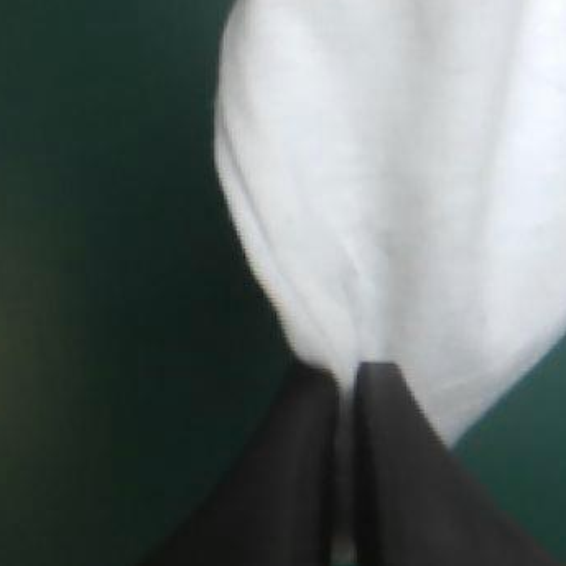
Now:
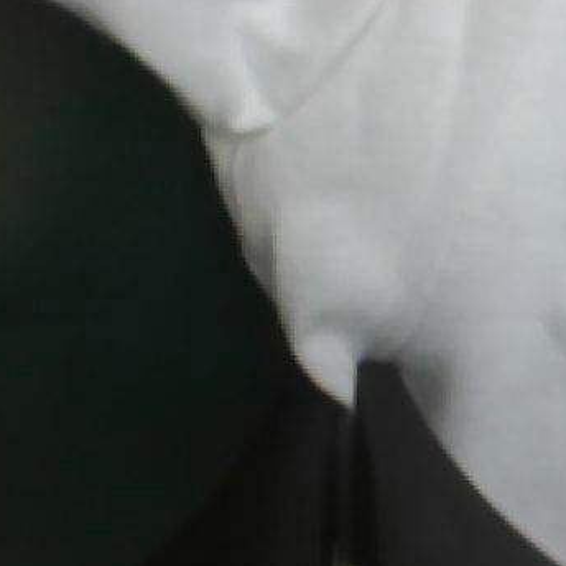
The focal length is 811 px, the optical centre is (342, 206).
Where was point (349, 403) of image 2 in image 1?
on the gripper
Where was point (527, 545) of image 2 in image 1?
on the gripper
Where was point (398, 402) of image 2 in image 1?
on the gripper
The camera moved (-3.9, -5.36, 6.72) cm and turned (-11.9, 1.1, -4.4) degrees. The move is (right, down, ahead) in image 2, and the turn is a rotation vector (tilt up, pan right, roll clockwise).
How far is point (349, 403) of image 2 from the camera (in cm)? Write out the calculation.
Same point in image 1: it moves with the camera, so can't triangulate
Estimated depth ≈ 10.4 cm
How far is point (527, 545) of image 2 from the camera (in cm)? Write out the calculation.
Same point in image 1: it moves with the camera, so can't triangulate
Estimated depth ≈ 7.3 cm
